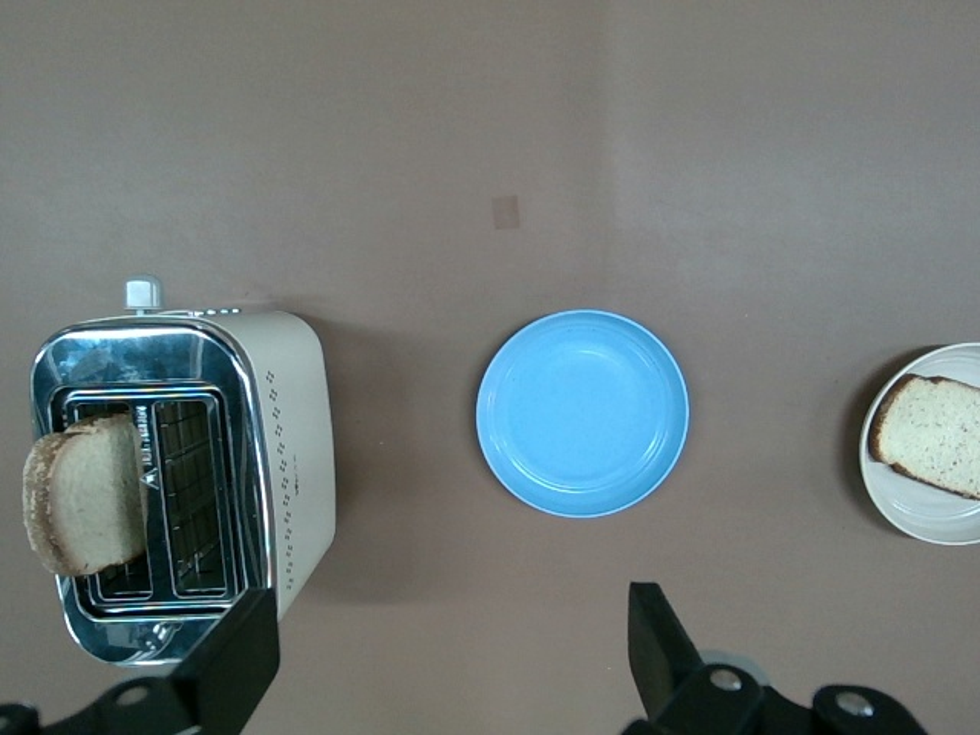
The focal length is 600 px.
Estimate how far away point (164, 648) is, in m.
0.419
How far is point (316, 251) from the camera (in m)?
0.557
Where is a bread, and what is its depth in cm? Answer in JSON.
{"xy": [83, 490], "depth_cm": 37.6}
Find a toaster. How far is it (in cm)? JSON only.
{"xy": [219, 386], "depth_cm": 39.2}
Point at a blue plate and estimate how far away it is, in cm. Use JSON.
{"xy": [584, 412], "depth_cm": 57.2}
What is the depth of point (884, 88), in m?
0.537
